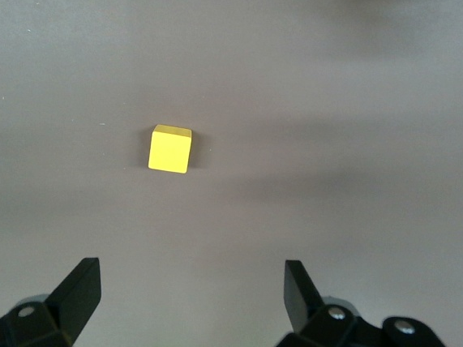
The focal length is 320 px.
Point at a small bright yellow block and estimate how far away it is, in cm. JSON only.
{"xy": [169, 150], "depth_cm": 39.5}
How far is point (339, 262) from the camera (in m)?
0.52
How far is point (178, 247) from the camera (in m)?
0.49
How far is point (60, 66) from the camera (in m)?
0.41
